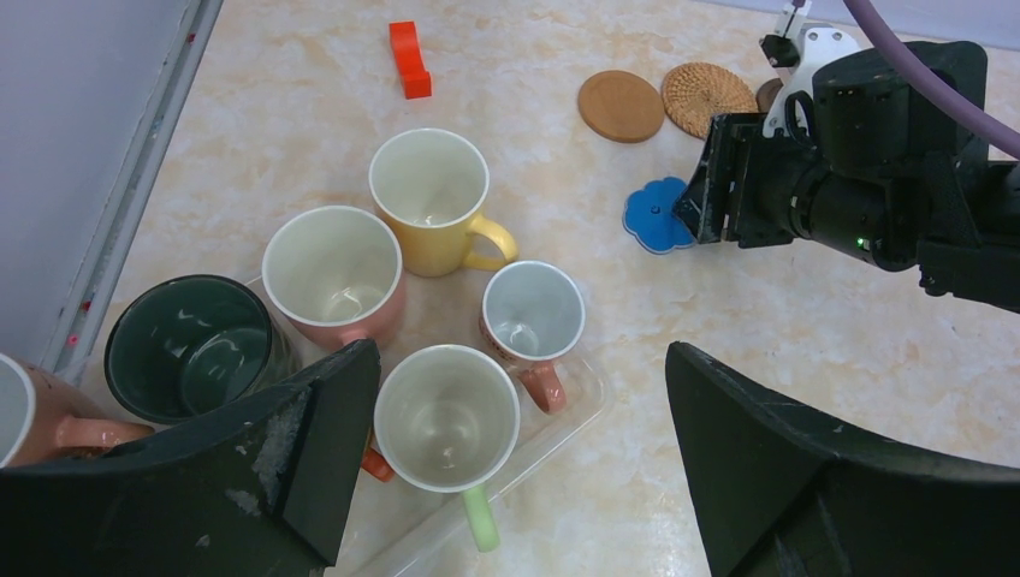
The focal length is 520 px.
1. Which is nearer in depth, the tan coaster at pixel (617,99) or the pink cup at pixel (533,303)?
The pink cup, I think.
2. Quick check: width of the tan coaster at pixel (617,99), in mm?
I'd say 90 mm.
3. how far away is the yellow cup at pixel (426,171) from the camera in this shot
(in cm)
39.4 cm or so.
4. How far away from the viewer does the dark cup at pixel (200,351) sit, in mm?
Roughly 365 mm from the viewpoint.
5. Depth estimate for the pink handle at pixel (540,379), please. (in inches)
Its depth is about 13.5 in.
